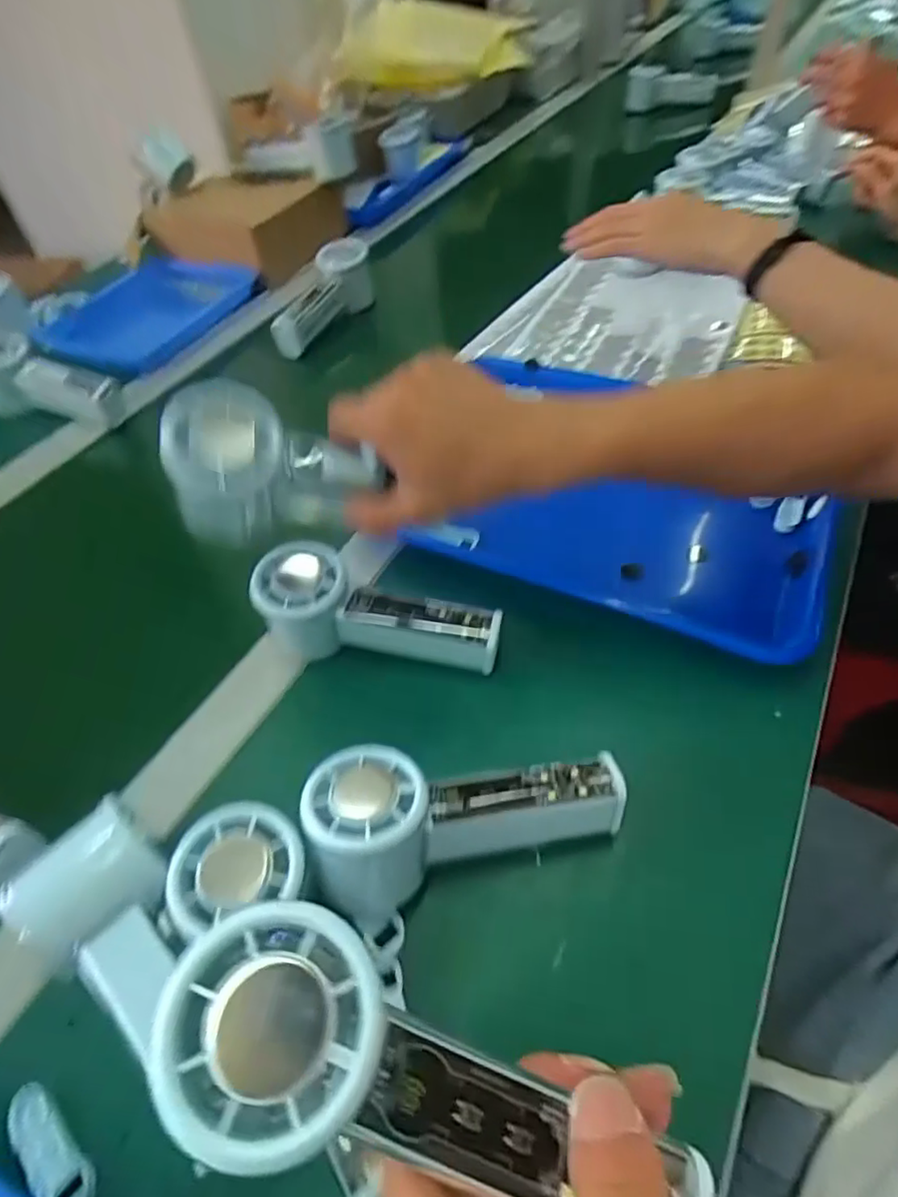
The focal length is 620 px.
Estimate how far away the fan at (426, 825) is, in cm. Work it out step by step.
Endpoints: (316, 879), (615, 759)
Real size ~ 15.3 cm
Apparent size = sqrt((615 - 316)**2 + (879 - 759)**2) = 322 px
Depth = focal length * real size / apparent size = 620 * 15.3 / 322 = 29.5 cm
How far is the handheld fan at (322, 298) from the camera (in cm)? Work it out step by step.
Endpoints: (270, 332), (369, 261)
Real size ~ 13.1 cm
Apparent size = sqrt((369 - 270)**2 + (332 - 261)**2) = 122 px
Depth = focal length * real size / apparent size = 620 * 13.1 / 122 = 66.6 cm
